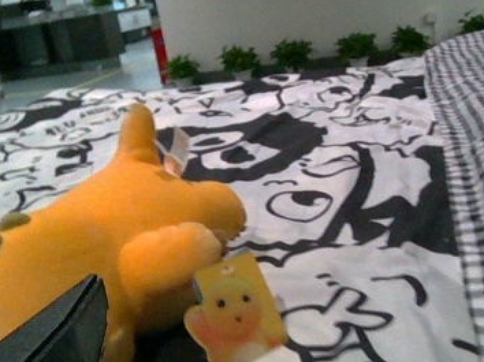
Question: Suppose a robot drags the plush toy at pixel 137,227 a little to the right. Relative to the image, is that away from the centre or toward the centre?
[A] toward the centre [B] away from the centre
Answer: [A]

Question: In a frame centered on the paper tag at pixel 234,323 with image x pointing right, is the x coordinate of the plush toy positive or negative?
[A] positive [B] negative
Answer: [B]

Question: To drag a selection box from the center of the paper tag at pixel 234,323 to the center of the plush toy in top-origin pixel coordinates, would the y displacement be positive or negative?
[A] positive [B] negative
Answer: [B]

